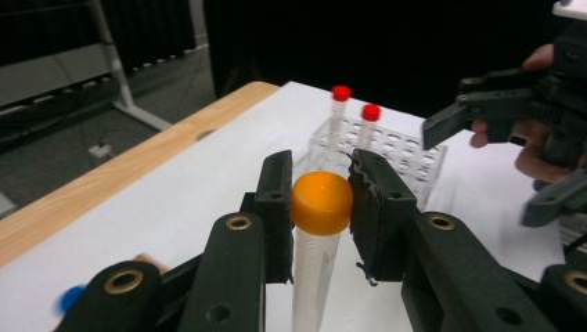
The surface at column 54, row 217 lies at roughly 0.370 metres from the camera.
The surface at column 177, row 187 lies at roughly 0.396 metres from the camera.
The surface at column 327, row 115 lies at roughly 0.565 metres from the camera.
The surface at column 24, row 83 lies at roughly 1.303 metres from the camera.
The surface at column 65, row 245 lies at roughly 0.317 metres from the camera.
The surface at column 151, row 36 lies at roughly 2.129 metres from the camera.
